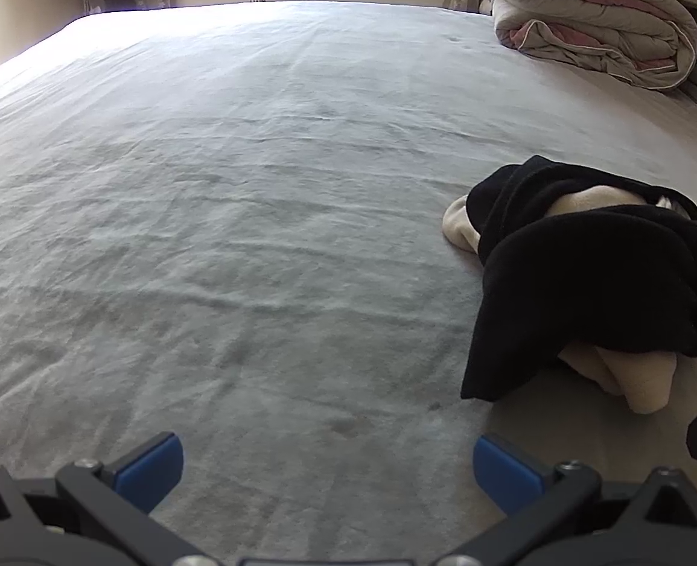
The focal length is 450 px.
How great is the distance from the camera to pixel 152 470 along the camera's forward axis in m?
0.110

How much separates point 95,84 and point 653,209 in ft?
2.613

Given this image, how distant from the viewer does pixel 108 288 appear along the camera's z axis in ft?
0.899

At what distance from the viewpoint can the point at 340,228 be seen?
1.082 ft

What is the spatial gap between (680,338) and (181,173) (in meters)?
0.410

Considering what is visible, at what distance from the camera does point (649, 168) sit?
0.471 metres

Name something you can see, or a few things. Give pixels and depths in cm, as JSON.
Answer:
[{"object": "black garment", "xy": [593, 279], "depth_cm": 19.7}, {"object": "grey bedspread", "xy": [187, 195], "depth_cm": 35.9}]

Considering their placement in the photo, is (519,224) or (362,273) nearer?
(519,224)

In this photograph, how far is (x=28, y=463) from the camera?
0.177 meters

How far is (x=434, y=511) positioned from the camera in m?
0.181

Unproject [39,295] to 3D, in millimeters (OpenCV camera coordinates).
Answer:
(-217, 4, 266)

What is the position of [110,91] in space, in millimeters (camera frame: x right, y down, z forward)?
(-367, -313, 596)

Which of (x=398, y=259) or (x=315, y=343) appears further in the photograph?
(x=398, y=259)

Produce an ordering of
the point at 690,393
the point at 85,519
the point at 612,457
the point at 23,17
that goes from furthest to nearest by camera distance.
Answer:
the point at 23,17 > the point at 690,393 > the point at 612,457 > the point at 85,519

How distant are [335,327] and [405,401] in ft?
0.200

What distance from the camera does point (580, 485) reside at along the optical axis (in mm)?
80

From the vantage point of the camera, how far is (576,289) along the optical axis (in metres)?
0.198

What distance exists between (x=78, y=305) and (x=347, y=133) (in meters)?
0.312
